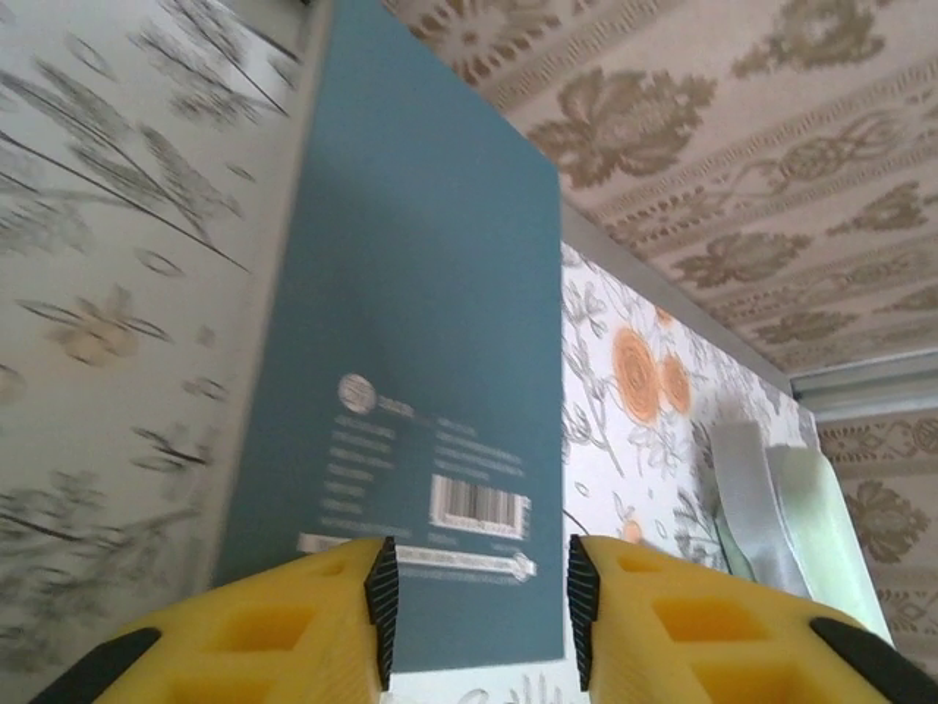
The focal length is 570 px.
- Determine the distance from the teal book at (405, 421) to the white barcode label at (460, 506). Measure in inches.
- about 0.9 inches
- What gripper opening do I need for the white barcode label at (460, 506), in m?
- about 0.010 metres
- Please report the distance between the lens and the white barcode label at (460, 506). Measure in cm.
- about 12.2 centimetres
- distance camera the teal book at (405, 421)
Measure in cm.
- about 11.7 centimetres
